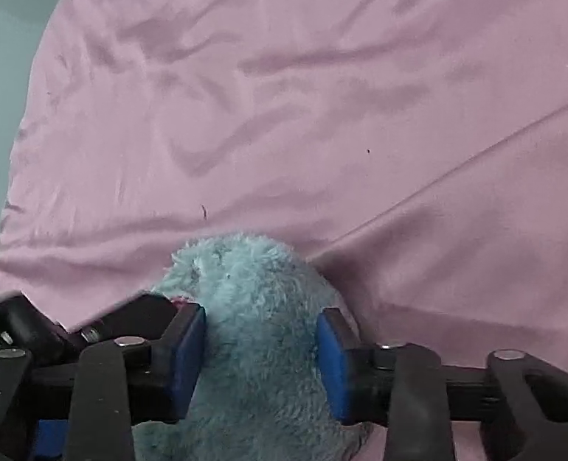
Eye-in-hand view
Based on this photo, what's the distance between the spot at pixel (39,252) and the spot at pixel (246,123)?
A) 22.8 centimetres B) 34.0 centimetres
A
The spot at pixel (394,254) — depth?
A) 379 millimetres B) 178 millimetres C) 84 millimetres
B
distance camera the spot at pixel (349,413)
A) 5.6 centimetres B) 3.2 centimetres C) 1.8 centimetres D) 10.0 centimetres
D
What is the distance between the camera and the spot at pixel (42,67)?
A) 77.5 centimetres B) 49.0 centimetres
B
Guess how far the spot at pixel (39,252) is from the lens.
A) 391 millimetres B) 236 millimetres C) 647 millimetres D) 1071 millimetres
A
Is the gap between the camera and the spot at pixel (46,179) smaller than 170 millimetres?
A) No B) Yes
A
